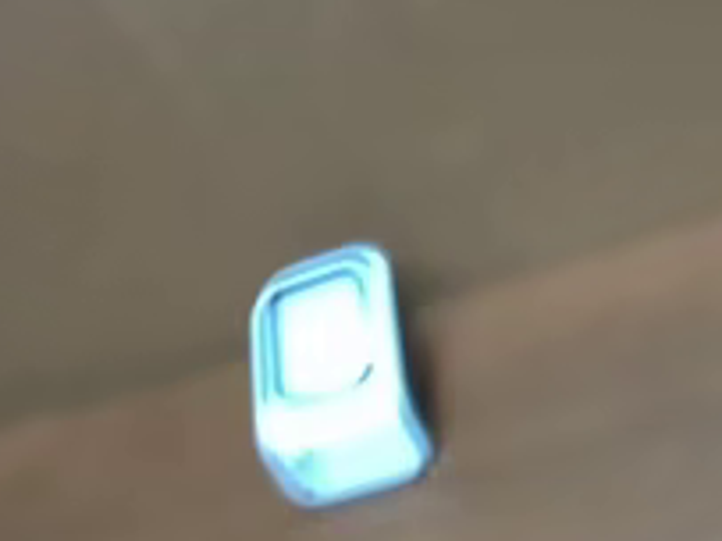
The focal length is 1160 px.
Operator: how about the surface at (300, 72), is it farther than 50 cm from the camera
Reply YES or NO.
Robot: YES
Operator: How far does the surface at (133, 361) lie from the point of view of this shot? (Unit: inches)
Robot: 34.7
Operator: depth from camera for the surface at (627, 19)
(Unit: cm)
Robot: 64.3
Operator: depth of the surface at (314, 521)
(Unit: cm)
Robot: 69.5
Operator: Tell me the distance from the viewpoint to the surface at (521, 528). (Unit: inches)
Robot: 24.2
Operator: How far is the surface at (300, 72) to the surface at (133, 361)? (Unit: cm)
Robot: 29.2
